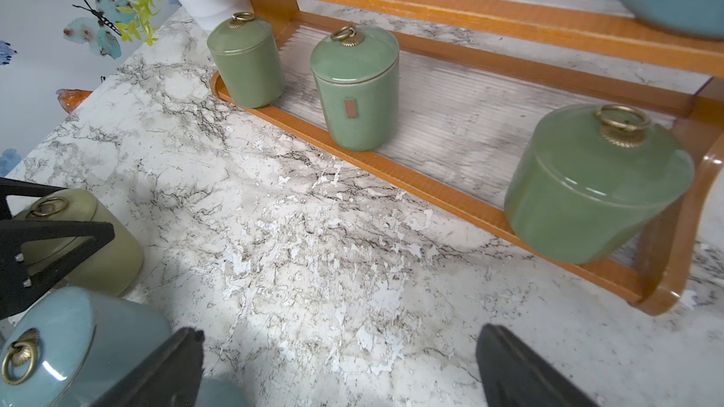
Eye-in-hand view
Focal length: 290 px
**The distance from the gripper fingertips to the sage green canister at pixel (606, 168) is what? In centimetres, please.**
17.0

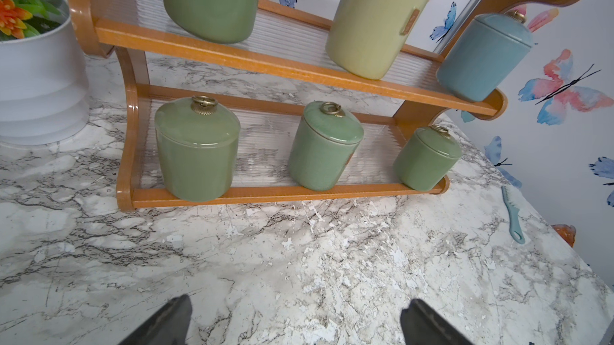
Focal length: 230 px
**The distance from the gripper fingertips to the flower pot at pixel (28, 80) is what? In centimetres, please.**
28.0

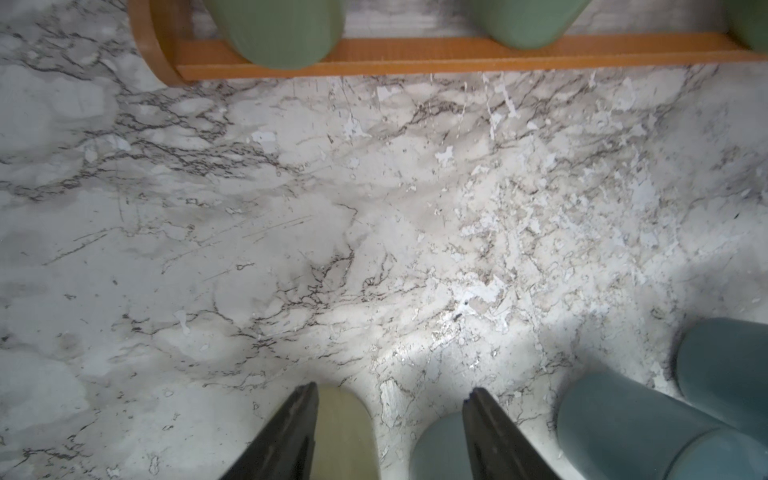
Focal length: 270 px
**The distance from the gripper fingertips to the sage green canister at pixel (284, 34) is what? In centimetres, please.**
15.9

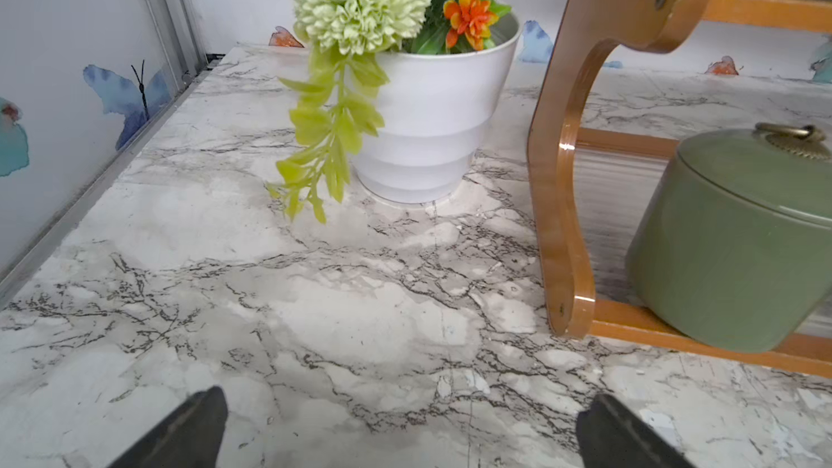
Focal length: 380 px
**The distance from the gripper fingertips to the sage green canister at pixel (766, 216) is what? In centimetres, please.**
15.3

